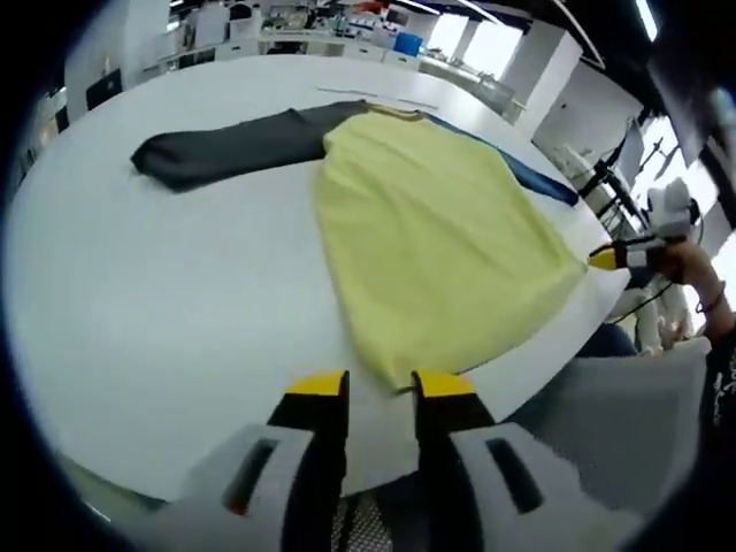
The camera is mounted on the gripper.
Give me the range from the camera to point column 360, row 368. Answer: 142 mm
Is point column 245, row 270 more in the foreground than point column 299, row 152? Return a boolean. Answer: true
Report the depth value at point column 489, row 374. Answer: 159 mm
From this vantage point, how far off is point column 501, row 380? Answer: 158 mm
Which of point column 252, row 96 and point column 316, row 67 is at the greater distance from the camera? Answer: point column 316, row 67
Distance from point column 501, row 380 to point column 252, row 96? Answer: 563 mm
